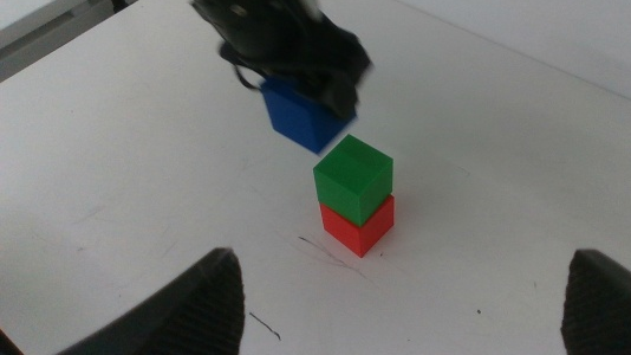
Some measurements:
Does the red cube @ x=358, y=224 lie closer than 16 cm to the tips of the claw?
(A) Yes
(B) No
B
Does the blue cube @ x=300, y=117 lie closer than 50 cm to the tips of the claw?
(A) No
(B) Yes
B
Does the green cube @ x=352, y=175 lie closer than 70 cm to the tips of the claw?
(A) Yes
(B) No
A
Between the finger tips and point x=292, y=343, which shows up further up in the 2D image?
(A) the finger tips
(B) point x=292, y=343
A
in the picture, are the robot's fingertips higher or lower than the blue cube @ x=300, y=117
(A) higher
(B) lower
B
